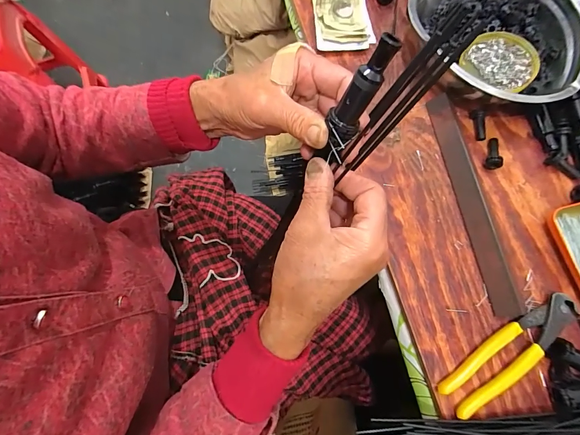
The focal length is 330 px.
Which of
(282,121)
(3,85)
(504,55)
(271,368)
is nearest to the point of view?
(271,368)

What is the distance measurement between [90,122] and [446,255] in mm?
390

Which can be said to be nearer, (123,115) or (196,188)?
(123,115)

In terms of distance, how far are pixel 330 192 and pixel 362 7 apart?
0.382 meters

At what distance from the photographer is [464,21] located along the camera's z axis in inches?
16.82

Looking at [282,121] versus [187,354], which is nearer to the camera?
[282,121]

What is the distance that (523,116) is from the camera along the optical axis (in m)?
0.407

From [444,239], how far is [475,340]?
0.110 meters

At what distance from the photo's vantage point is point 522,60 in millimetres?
392

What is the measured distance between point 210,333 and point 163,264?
0.112m

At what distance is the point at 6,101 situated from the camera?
26.2cm

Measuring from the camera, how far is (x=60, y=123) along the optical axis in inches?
12.13

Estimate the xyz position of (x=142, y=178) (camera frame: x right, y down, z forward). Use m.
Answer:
(-0.557, -0.148, 1.231)

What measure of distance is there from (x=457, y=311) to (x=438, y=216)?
106 mm

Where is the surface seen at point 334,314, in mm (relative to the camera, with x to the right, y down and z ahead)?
(79, 169, 569)

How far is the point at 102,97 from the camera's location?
306 mm

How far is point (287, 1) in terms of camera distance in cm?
50.8

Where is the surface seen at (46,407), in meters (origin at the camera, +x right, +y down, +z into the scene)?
(-0.137, 0.106, 0.182)

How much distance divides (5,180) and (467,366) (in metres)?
0.413

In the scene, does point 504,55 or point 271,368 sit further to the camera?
point 504,55

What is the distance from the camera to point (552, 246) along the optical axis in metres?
0.367

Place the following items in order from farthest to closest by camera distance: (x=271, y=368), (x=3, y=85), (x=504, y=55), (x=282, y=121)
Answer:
(x=504, y=55) > (x=3, y=85) > (x=282, y=121) > (x=271, y=368)

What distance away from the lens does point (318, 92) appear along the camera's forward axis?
0.851 ft
